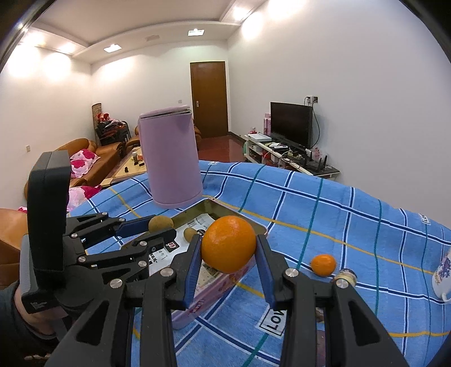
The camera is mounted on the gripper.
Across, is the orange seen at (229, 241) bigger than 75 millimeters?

nope

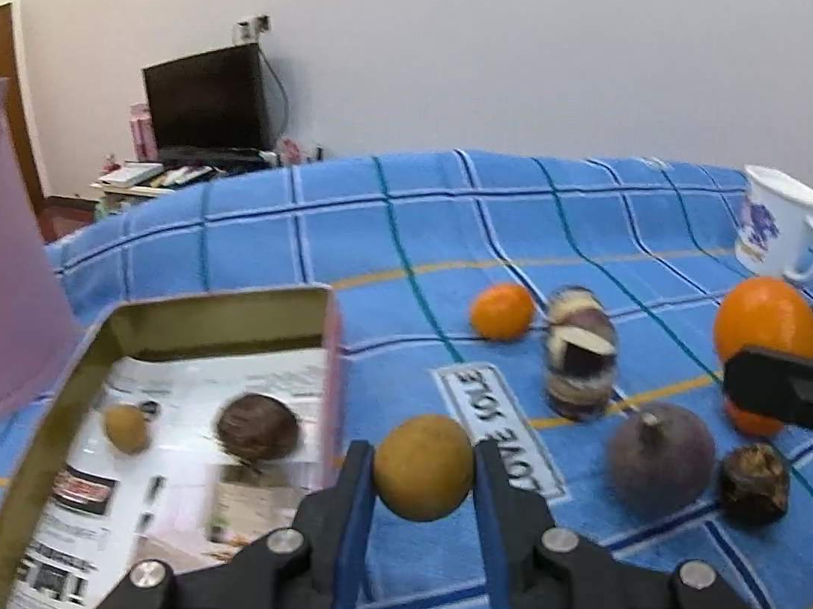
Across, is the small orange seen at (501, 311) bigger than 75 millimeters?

nope

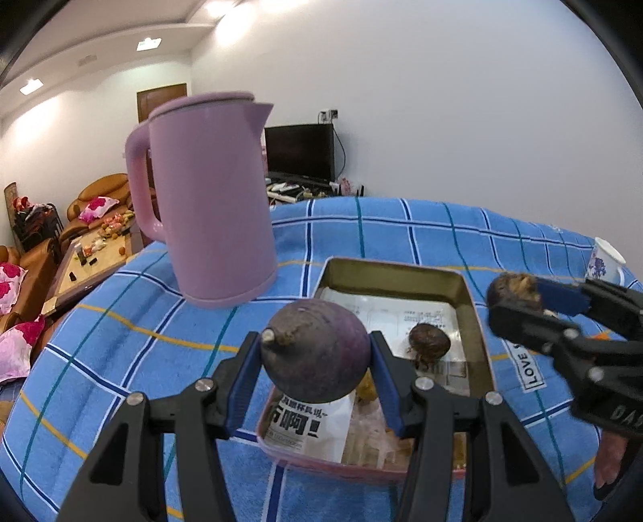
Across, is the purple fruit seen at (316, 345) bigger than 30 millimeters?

yep

